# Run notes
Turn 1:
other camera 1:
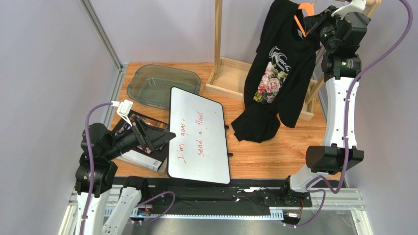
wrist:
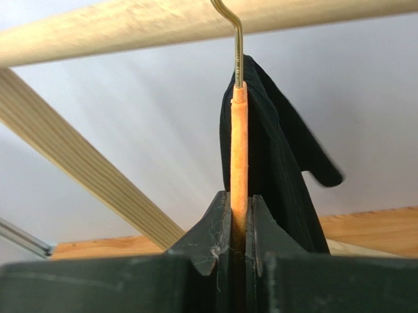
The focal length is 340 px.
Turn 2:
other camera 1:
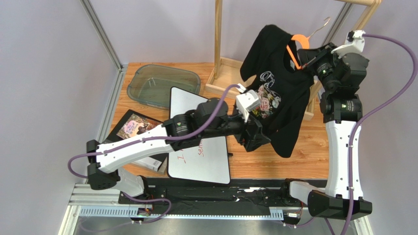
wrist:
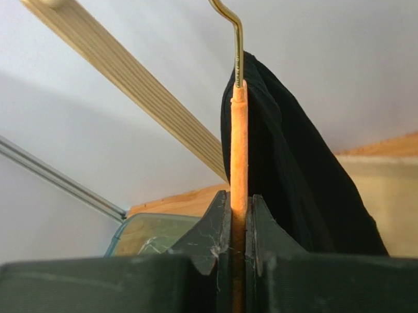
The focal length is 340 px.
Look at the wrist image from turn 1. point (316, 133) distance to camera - 51.4 centimeters.
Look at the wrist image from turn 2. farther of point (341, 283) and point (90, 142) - Point (90, 142).
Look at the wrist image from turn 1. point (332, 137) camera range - 51.1 centimeters.
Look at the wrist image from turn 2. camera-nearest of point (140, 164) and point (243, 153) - Point (243, 153).
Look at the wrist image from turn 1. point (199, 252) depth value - 8.3 centimeters.
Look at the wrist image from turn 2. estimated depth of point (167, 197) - 102.6 centimeters.
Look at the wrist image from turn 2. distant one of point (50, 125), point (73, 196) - Point (73, 196).
